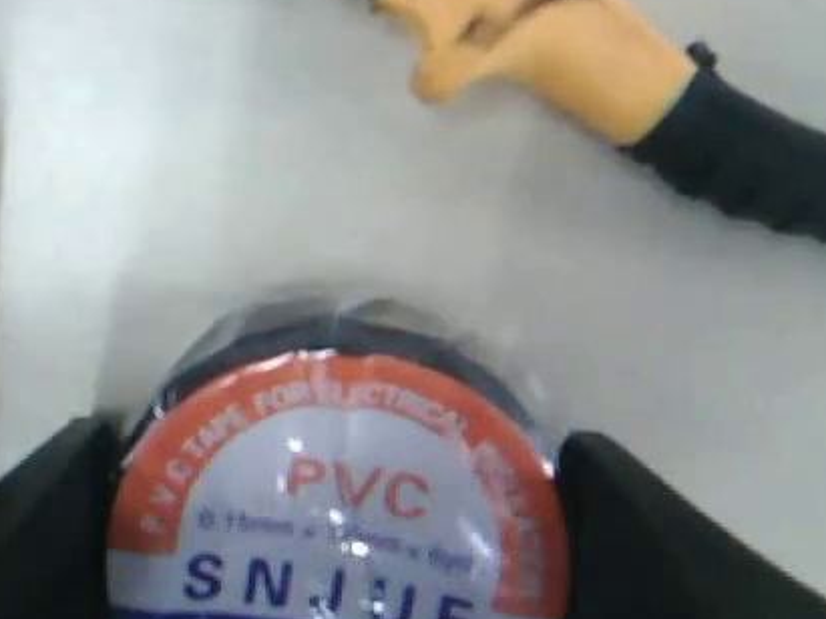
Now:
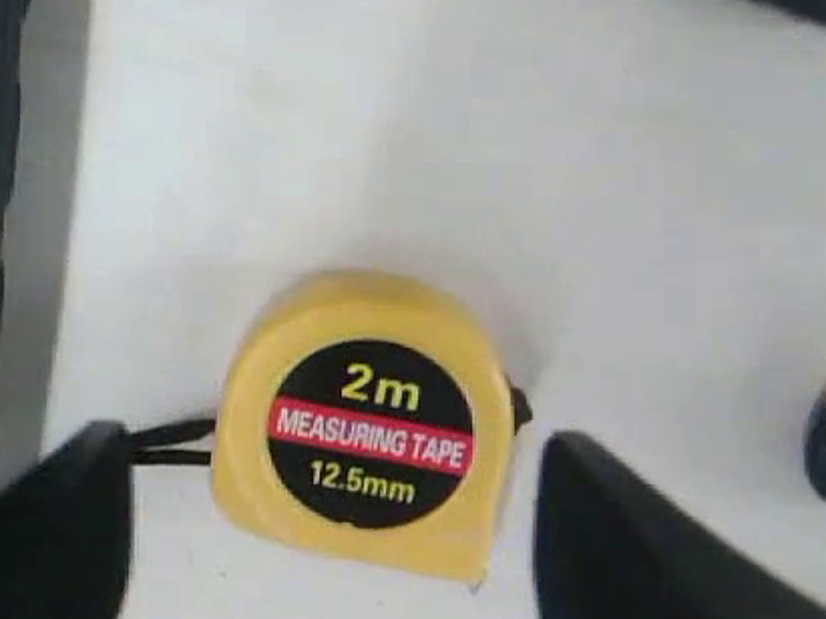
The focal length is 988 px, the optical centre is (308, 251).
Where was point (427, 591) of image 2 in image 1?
out of view
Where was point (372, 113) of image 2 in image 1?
hidden
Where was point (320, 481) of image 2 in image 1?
out of view
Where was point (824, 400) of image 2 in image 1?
out of view
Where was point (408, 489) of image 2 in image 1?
out of view
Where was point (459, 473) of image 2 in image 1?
out of view
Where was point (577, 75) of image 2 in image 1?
[731, 404]
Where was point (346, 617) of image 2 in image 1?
out of view
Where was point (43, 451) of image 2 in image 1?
on the gripper
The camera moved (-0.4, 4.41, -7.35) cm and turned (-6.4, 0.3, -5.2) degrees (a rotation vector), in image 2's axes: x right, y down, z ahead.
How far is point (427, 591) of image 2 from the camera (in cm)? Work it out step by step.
In image 1: out of view, so can't triangulate
Estimated depth ≈ 22.4 cm
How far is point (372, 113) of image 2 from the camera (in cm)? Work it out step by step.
In image 1: hidden, so can't triangulate
Estimated depth ≈ 19.8 cm
